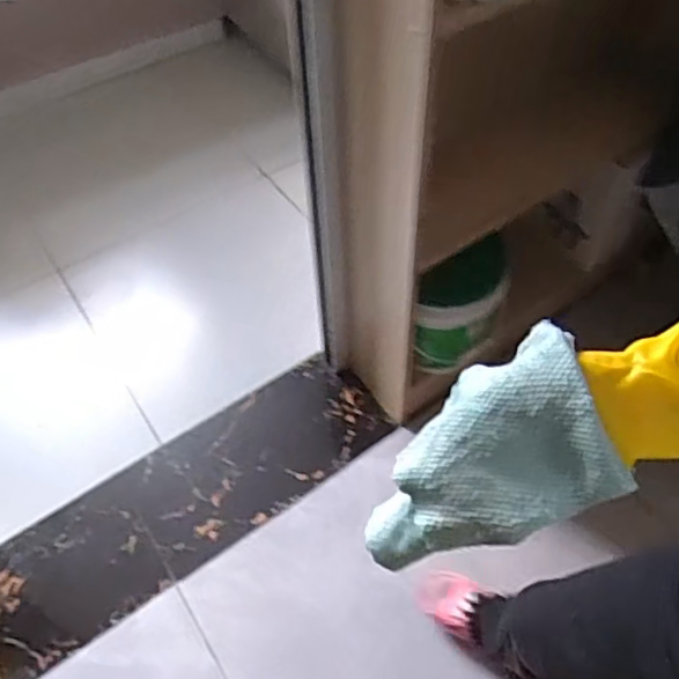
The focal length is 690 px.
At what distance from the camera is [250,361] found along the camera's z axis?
6.964 ft

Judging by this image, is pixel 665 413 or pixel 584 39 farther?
pixel 584 39

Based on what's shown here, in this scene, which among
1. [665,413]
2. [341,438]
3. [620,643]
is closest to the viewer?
[665,413]

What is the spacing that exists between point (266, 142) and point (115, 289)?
0.59 m

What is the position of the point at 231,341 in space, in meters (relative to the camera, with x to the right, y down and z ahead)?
(-0.316, -0.004, 2.102)

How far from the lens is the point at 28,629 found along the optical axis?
1334mm

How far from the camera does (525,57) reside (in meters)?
1.15

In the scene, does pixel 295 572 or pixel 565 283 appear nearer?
pixel 295 572

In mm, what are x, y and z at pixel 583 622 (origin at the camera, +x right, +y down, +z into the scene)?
(257, 291, 742)

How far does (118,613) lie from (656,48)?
4.602ft

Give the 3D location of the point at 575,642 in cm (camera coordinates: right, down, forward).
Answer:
(24.7, 31.0, 74.1)

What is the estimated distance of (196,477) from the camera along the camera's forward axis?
1.46 meters

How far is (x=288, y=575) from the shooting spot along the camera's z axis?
1.33 metres

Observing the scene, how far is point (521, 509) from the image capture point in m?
0.46

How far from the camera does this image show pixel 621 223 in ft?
4.75

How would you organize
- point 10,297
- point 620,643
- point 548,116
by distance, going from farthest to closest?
point 10,297, point 548,116, point 620,643

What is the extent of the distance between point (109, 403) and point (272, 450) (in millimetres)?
768

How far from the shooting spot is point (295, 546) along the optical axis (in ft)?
4.49

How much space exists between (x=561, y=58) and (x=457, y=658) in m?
1.07

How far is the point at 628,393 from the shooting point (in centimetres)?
44.8

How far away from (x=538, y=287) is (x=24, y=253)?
4.445 feet

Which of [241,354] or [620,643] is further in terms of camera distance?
[241,354]

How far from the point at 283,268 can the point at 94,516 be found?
0.88 metres
